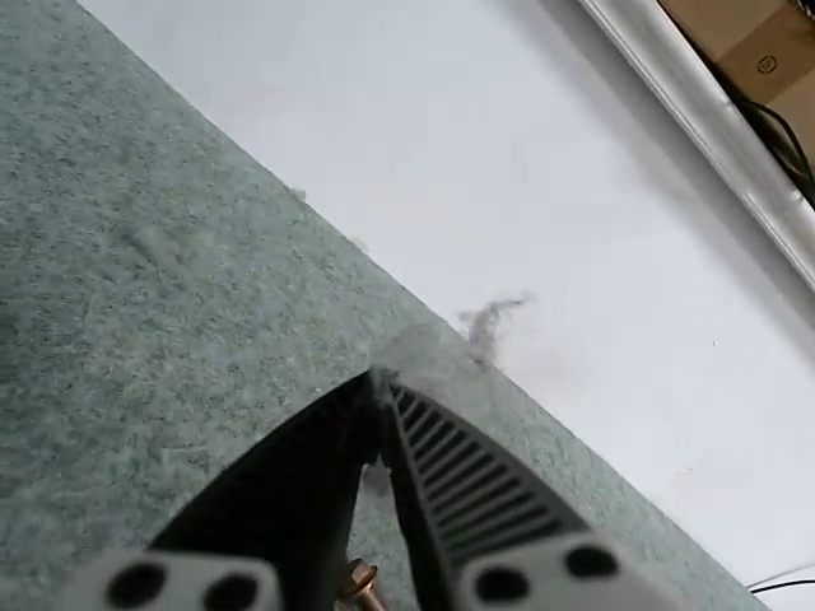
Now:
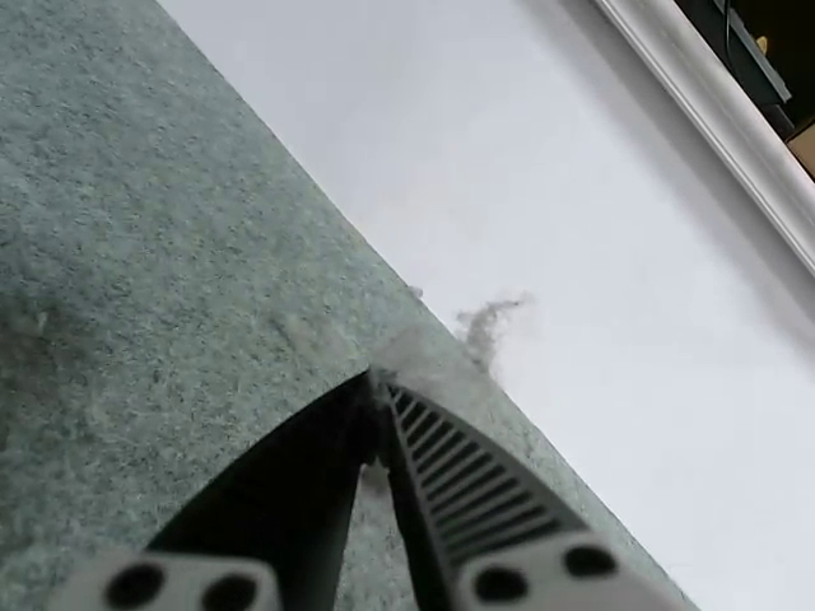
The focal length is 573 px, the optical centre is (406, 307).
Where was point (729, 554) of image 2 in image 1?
[623, 405]
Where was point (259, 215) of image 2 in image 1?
[81, 119]
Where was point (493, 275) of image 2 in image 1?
[370, 165]
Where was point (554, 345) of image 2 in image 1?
[442, 231]
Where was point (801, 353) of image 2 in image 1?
[673, 206]
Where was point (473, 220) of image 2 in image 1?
[339, 107]
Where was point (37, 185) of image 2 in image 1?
out of view
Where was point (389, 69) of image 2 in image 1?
out of view
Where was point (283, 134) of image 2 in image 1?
[106, 26]
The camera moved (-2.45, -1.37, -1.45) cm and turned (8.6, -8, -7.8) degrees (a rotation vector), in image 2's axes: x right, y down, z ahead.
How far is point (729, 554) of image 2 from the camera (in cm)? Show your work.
Same point in image 1: (623, 405)
Lens distortion: small
Without the rotation = (623, 405) rotated by (-8.6, 8, 7.8) degrees = (709, 545)
Parallax in x = 709 - 729 = -20 px
Pixels from centre = 709 - 406 = 303 px
Depth = (focal length * move right - pixels from centre * move ahead) / parallax = (573 * (-2.45) - 303 * (-1.45)) / (-20) = (-1403.85 - (-439.35)) / (-20) = -964.5 / (-20) = 48.2 cm
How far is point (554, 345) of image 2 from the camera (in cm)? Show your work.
Same point in image 1: (442, 231)
Lens distortion: small
Without the rotation = (442, 231) rotated by (-8.6, 8, 7.8) degrees = (527, 328)
Parallax in x = 527 - 554 = -27 px
Pixels from centre = 527 - 406 = 121 px
Depth = (focal length * move right - pixels from centre * move ahead) / parallax = (573 * (-2.45) - 121 * (-1.45)) / (-27) = (-1403.85 - (-175.45)) / (-27) = -1228.4 / (-27) = 45.5 cm
